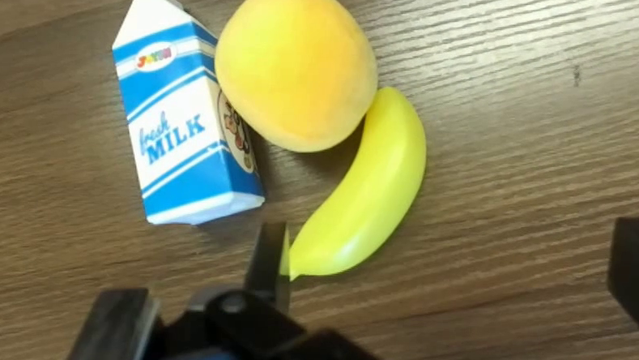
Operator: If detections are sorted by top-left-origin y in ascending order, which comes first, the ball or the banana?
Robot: The ball
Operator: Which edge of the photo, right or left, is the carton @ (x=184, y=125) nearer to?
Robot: Left
